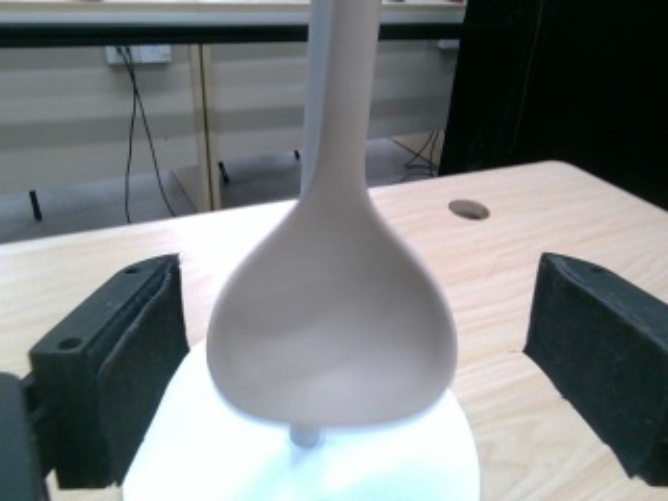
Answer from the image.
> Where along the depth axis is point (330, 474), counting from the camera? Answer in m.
around 0.260 m
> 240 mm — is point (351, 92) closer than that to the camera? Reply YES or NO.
YES
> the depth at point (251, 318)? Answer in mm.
around 183 mm
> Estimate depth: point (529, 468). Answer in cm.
around 28.7 cm
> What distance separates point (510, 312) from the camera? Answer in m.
around 0.410 m
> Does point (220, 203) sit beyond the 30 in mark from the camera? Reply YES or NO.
YES
